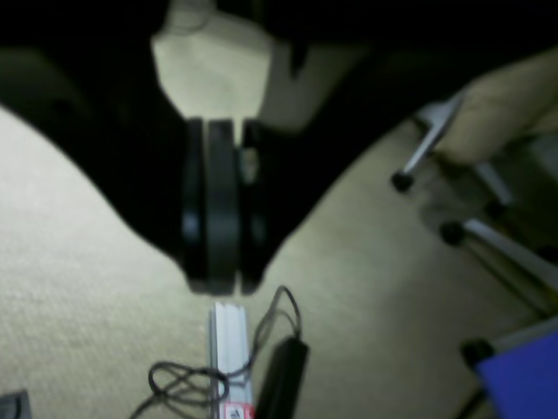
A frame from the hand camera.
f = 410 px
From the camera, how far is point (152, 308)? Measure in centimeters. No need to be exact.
77
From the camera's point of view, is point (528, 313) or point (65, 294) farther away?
point (528, 313)
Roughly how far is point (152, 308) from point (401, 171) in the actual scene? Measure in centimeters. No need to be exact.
103
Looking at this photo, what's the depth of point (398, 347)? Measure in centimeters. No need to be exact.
99
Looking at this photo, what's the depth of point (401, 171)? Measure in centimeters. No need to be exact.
150
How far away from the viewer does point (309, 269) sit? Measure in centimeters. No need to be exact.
102
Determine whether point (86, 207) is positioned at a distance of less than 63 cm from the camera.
No.
